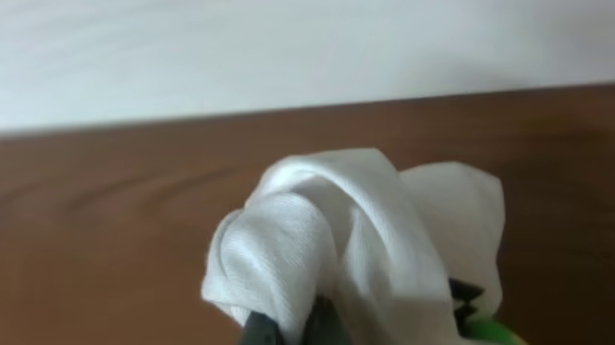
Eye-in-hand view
[INFO] closer to viewer the surface at 35,191 vs the white T-shirt seen at 344,230: white T-shirt seen at 344,230
[INFO] the surface at 300,282 camera range (m): 0.09
[INFO] the surface at 479,20 camera depth (m): 0.34
[INFO] farther from lens, the surface at 510,138 or the surface at 98,272: surface at 98,272
[INFO] straight-line distance the surface at 203,71 to the white T-shirt seen at 344,230 (m): 0.36
[INFO] depth at the surface at 203,71 (m): 0.44
